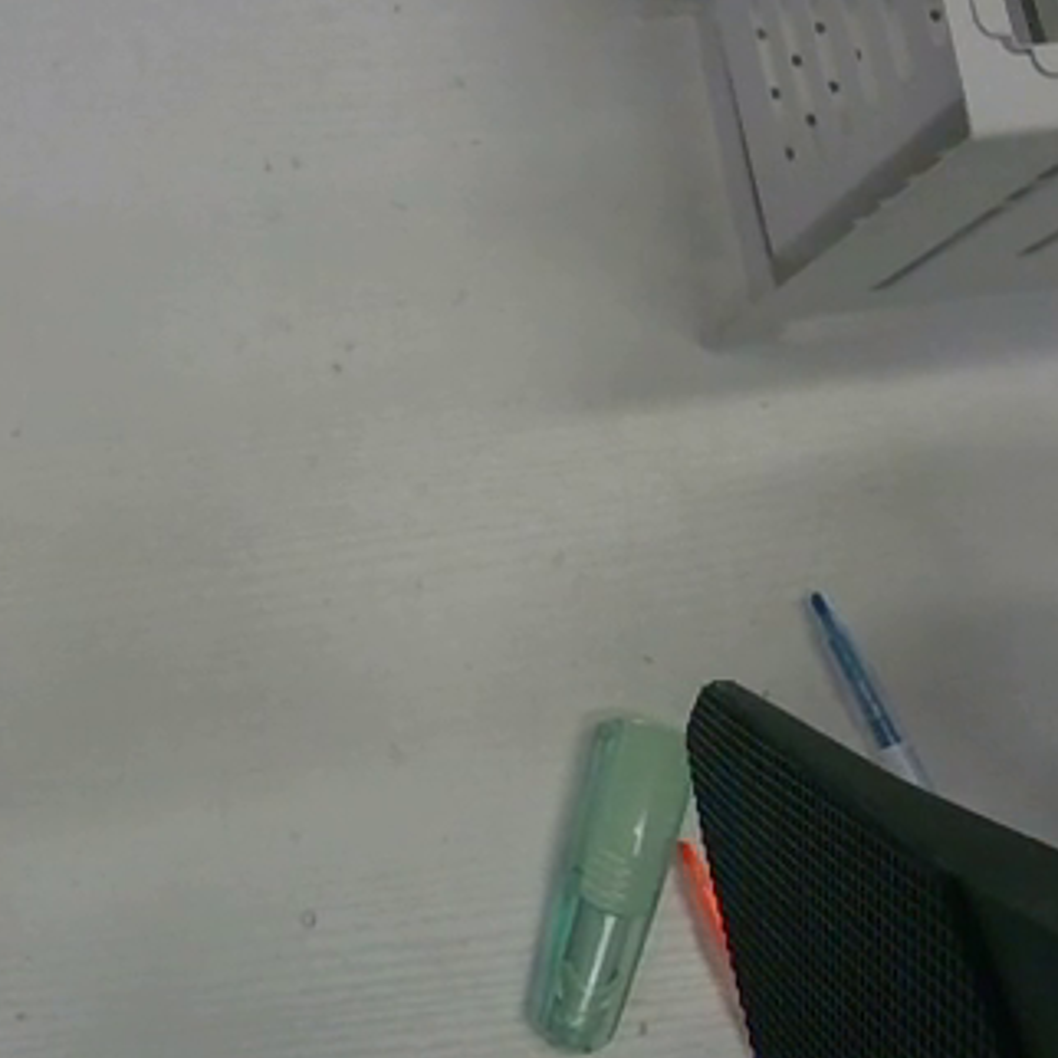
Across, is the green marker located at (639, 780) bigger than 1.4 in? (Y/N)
N
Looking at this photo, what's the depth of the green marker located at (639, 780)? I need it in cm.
33 cm
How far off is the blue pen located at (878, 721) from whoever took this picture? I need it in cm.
34 cm
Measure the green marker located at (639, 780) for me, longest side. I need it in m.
0.08 m
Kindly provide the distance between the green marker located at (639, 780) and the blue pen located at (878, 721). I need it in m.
0.07 m
